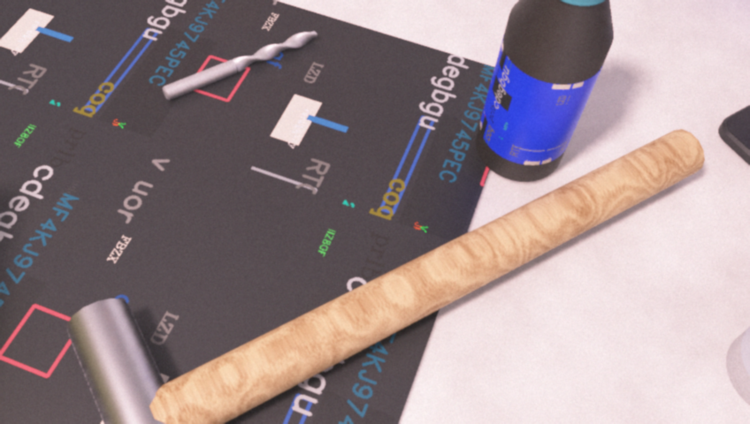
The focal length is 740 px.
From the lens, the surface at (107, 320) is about 30.4 centimetres away.
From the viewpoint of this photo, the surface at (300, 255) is 35.6 centimetres away.
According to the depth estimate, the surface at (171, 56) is 42.2 centimetres from the camera.
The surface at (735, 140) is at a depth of 40.5 centimetres.
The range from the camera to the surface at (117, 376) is 29.1 centimetres.
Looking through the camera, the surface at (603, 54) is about 31.9 centimetres away.
